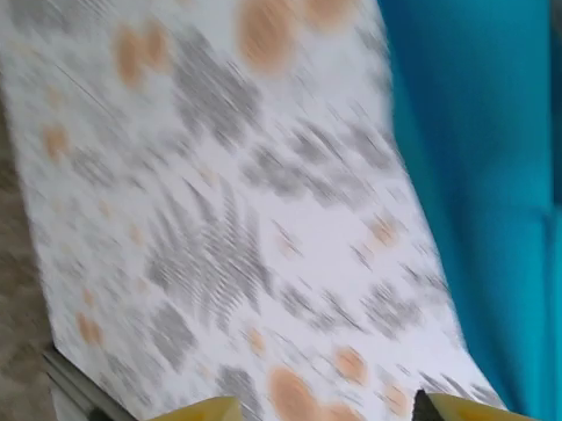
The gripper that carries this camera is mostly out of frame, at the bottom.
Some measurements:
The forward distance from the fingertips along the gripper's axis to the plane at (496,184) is 7.1cm.
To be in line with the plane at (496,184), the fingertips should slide 5.5cm to the right.
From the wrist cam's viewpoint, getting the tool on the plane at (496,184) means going up.
